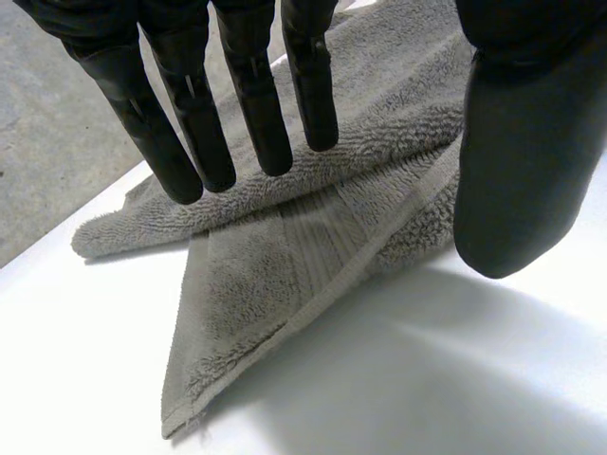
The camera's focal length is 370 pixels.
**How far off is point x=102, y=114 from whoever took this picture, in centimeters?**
57.9 centimeters

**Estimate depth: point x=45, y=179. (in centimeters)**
55.1 centimeters

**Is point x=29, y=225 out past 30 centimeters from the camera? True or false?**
true

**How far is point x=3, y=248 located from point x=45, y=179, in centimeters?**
11.6 centimeters

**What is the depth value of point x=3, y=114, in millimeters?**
509 millimeters

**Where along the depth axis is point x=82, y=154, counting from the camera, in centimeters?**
57.3 centimeters

